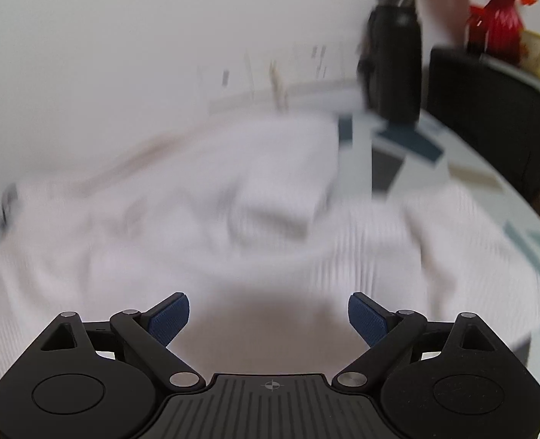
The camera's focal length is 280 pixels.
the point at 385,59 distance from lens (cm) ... 37.9
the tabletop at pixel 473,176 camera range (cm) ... 32.6
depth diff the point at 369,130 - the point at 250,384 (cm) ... 39.9
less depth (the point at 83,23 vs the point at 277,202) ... point at 277,202
